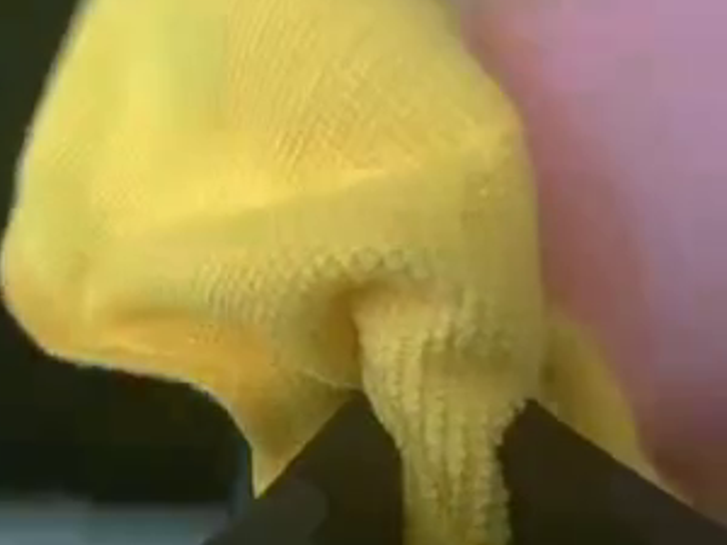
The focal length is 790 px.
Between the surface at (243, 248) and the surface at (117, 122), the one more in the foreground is the surface at (243, 248).
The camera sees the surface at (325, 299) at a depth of 0.097 m.
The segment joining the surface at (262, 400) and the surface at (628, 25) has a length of 0.071 m.
